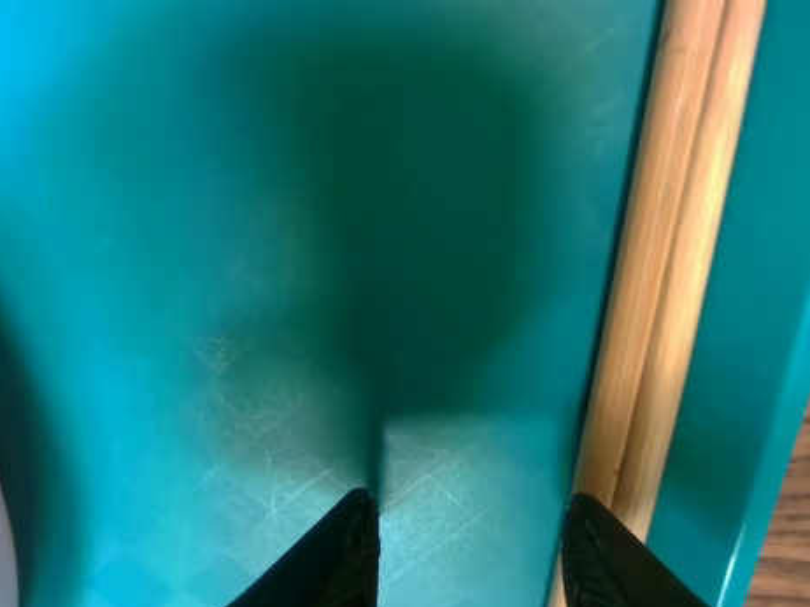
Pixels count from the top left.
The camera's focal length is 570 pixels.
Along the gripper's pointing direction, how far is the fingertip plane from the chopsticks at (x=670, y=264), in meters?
0.011 meters
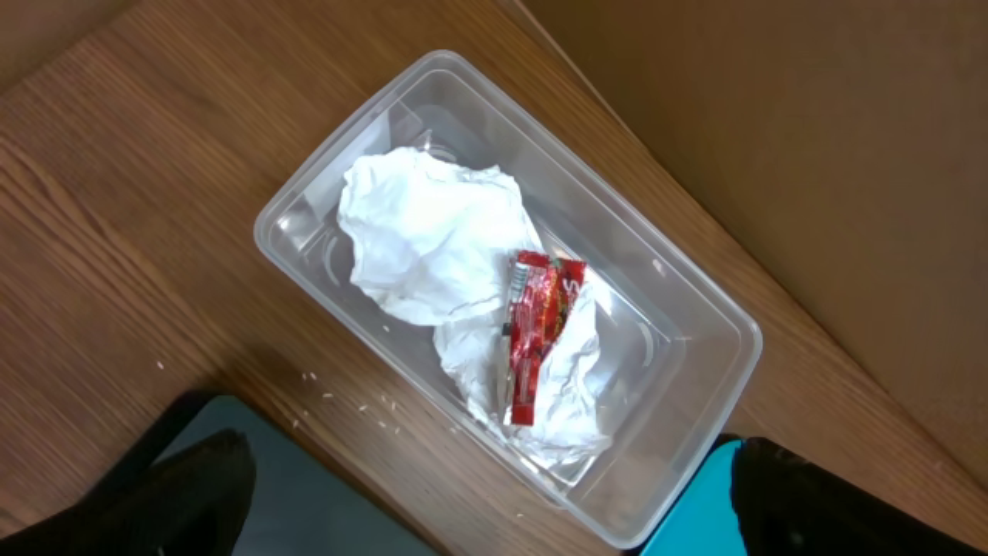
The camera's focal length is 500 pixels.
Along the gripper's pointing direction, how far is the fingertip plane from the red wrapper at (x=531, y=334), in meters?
0.258 meters
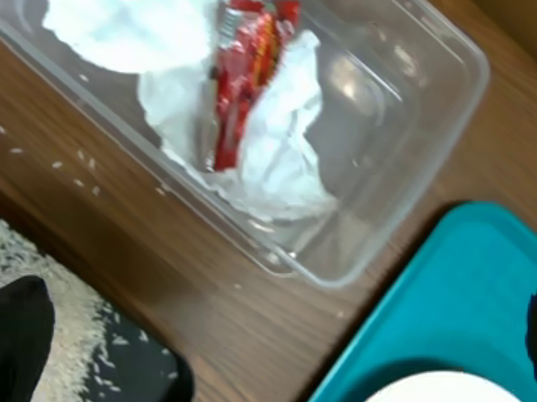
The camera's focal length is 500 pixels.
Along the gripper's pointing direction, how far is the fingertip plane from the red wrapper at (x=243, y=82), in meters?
0.257 meters
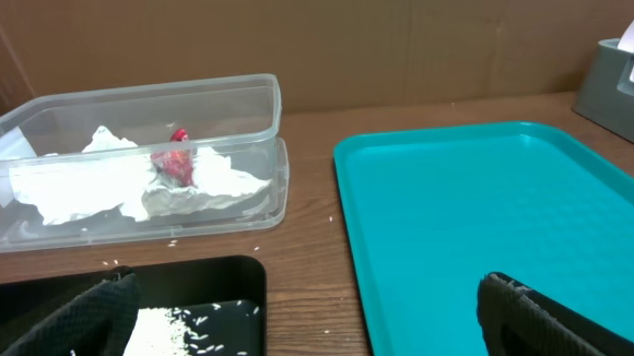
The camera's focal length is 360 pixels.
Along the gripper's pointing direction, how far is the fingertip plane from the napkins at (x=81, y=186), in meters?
0.223 meters
